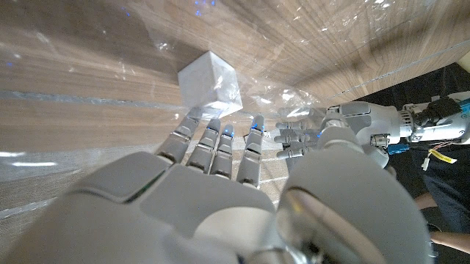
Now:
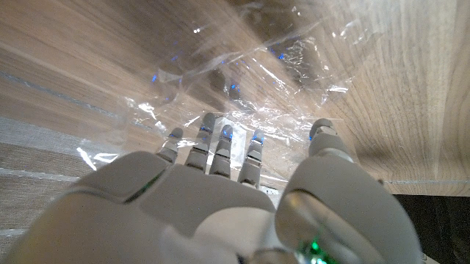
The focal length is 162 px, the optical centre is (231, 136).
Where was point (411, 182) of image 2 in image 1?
[395, 72]
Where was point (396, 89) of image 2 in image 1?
out of view
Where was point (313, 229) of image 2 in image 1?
on the gripper
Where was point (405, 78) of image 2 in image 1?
out of view
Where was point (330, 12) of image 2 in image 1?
out of view
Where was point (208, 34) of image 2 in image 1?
out of view
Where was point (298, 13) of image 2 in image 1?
out of view
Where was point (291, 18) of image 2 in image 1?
out of view
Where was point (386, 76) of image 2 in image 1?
out of view
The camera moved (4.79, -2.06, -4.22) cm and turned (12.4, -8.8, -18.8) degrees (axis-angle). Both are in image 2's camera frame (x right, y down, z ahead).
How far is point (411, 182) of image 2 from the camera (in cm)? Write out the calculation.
Match in image 1: (395, 72)
Lens distortion: small, but non-square pixels can throw off triangulation
Depth by eye ≈ 37.9 cm
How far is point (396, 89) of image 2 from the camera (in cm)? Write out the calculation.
Match in image 1: out of view, so can't triangulate
Depth by eye ≈ 14.2 cm
